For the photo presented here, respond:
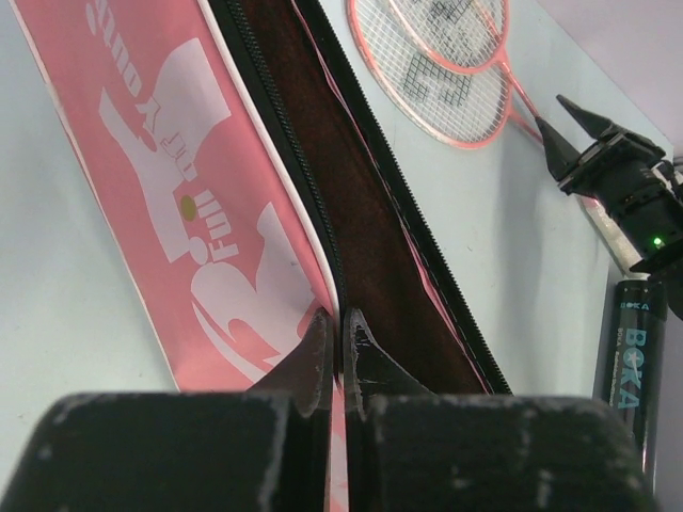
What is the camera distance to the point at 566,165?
1.521 ft

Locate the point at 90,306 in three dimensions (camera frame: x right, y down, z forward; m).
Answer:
(-0.163, 0.029, 0.263)

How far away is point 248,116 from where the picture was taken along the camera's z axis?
0.429 feet

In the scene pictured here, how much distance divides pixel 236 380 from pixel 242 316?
0.137ft

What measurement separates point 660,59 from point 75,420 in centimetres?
85.2

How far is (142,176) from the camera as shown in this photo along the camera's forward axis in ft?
0.644

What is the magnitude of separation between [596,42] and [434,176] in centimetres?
41.5

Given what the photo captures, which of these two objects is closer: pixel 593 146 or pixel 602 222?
pixel 593 146

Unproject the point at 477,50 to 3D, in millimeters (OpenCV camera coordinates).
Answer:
(161, -256, 500)

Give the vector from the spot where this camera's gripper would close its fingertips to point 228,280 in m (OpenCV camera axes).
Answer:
(-0.046, -0.010, 0.021)

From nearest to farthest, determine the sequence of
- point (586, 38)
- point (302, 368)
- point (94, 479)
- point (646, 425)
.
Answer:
point (94, 479) < point (302, 368) < point (646, 425) < point (586, 38)

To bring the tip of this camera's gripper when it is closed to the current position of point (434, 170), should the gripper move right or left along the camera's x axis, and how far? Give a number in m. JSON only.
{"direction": "right", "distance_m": 0.099}

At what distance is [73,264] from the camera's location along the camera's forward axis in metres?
0.258

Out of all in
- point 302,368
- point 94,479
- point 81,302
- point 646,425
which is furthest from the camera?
point 646,425

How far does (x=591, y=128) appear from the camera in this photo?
44.9 cm

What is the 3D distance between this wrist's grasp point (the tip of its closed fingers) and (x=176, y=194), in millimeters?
89

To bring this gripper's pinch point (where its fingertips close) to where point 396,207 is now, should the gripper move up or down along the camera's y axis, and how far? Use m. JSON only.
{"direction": "up", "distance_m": 0.038}

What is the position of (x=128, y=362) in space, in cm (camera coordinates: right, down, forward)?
(-14.4, 6.7, 27.5)

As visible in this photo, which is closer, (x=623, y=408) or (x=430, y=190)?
(x=430, y=190)

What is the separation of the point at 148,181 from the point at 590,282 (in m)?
0.630

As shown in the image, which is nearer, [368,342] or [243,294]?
[368,342]

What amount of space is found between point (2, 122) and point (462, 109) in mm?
426

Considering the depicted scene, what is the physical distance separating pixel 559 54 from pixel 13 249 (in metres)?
0.699

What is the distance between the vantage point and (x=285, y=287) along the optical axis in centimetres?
14.4

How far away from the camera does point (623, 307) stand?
61.7 centimetres

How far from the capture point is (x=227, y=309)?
179 millimetres

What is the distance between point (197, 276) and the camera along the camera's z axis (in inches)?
7.45
